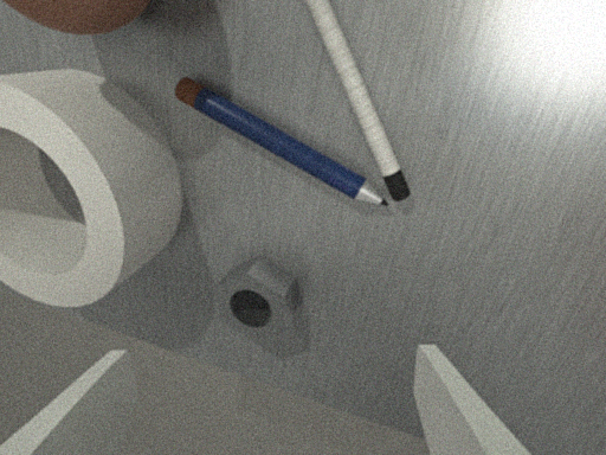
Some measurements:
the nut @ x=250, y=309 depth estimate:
230 millimeters
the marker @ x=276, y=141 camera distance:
180 millimeters
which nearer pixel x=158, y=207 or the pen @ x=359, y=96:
the pen @ x=359, y=96
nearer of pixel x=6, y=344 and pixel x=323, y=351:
pixel x=323, y=351
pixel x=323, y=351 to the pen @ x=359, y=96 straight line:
148 millimeters
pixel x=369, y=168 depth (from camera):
184 millimeters
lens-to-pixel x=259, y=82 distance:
182 millimeters
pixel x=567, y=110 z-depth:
152 millimeters
